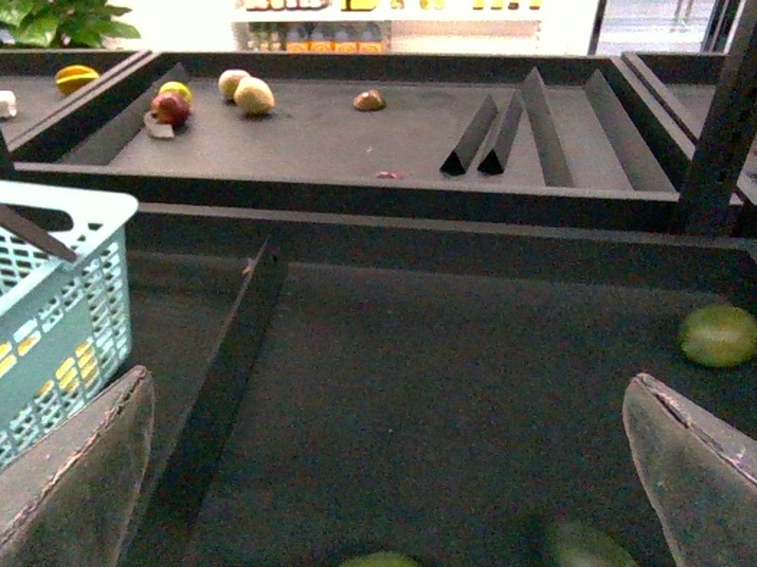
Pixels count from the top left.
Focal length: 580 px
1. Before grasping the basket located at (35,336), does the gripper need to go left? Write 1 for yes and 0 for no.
1
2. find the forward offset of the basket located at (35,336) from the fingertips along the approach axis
approximately 0.295 m
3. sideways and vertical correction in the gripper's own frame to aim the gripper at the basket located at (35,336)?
left: 0.258 m; down: 0.214 m
